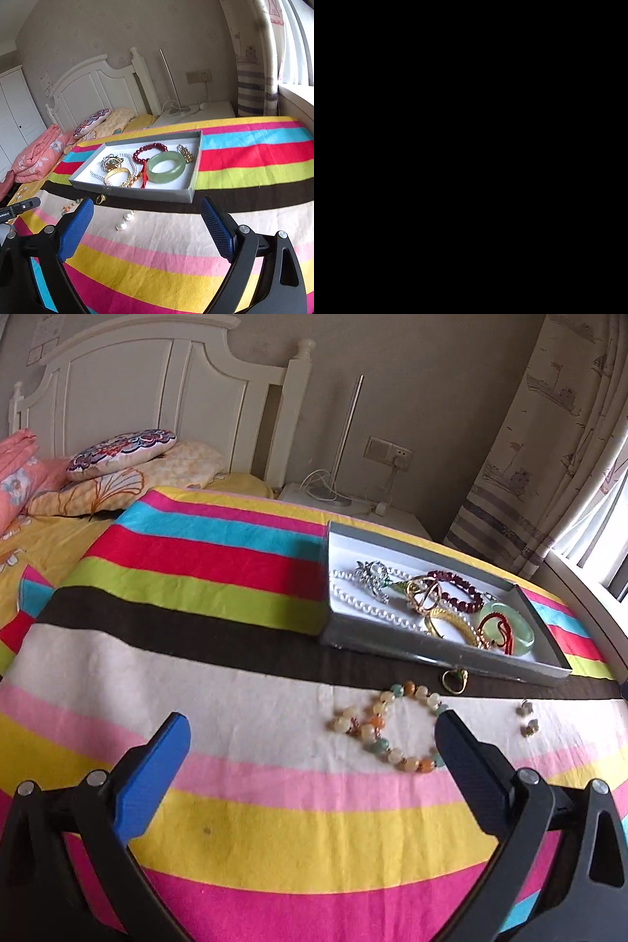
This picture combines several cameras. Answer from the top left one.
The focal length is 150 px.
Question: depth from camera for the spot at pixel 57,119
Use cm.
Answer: Roughly 165.4 cm from the viewpoint.

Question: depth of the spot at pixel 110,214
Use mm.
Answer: It's about 234 mm away.

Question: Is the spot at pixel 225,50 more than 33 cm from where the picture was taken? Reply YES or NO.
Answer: YES

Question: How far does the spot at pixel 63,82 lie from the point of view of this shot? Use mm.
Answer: Looks like 1234 mm.

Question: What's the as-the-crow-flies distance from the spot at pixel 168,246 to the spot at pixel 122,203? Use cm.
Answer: Just about 12.2 cm.

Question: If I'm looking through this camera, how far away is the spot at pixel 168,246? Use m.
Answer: Looks like 0.161 m.

